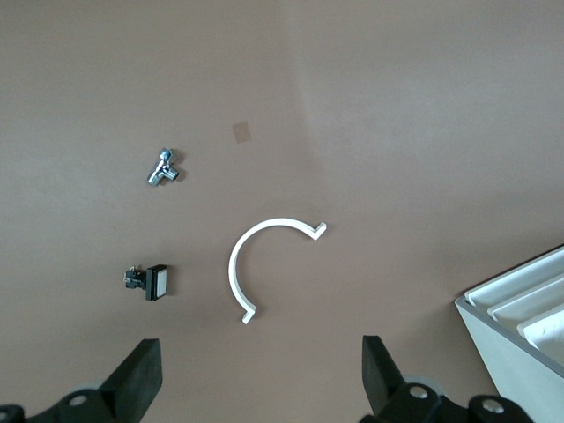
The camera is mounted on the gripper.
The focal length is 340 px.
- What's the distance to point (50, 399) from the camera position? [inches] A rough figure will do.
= 22
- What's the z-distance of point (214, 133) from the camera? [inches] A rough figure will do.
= 21
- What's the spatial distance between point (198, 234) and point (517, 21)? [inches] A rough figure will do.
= 23
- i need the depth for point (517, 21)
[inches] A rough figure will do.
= 20
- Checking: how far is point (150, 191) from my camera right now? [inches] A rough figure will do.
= 21
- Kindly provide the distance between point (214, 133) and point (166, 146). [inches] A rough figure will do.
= 3
